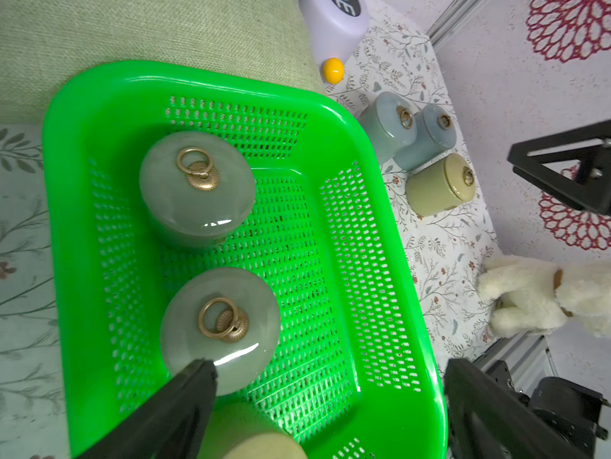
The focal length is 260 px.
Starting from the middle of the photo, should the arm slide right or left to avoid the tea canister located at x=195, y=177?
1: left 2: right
2

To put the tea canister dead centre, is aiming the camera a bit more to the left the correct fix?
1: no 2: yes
2

